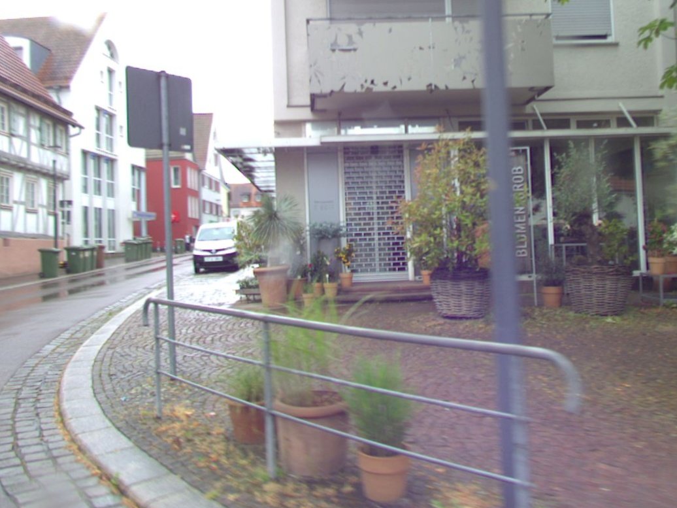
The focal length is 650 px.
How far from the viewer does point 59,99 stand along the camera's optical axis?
118 feet

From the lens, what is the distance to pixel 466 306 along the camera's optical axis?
821 cm

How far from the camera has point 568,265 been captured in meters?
8.37

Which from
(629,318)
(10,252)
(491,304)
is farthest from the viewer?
(10,252)

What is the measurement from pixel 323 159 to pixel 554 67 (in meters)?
4.16

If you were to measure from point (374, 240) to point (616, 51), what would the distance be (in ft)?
18.3

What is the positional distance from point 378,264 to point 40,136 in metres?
21.9

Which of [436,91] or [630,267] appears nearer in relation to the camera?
[630,267]

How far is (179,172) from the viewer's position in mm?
59949

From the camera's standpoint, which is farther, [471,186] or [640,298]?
[640,298]

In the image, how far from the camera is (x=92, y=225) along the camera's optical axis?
38.6 m

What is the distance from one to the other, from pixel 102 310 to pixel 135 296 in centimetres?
246

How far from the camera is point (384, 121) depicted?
11.6 metres

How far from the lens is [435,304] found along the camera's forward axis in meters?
10.2

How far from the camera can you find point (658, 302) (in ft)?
27.8

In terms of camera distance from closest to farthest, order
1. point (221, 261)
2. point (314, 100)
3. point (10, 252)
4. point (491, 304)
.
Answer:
1. point (491, 304)
2. point (314, 100)
3. point (221, 261)
4. point (10, 252)

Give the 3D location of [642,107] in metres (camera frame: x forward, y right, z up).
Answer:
(11.81, 5.60, 2.62)

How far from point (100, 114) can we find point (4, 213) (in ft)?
52.4

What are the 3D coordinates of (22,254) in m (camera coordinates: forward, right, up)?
(27.04, -12.98, 0.00)

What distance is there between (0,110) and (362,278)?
20.3 m

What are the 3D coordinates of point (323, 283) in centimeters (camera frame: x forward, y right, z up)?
(1098, -25, -48)

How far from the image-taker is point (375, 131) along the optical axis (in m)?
10.5

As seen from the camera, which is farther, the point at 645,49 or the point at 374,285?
the point at 645,49
